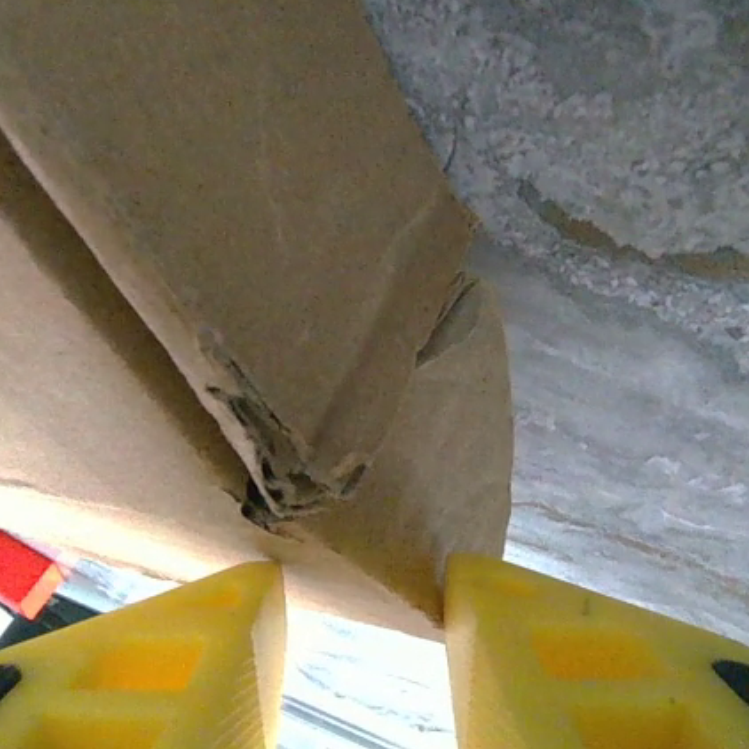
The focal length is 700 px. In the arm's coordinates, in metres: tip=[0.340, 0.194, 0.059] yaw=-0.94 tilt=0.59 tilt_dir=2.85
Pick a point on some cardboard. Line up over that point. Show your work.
Cardboard: at (180, 64)
Where the gripper would land: (367, 586)
Offset right in the image ≈ -0.023 m
Offset up in the image ≈ 0.065 m
Image right, in the arm's axes = (cos(yaw), sin(yaw)) = (cos(-0.94), sin(-0.94)) = (0.590, -0.808)
Image up, in the arm's axes = (-sin(yaw), cos(yaw)) = (0.808, 0.590)
Move = offset right × image right + offset up × image up = -0.023 × (0.590, -0.808) + 0.065 × (0.808, 0.590) = (0.039, 0.057) m
Target = tip + move = (0.340, 0.194) + (0.039, 0.057) = (0.379, 0.251) m
Distance to move = √(0.039² + 0.057²) = 0.069 m
Lined up before moving (within 0.02 m)? 0.069 ≥ 0.02, so no
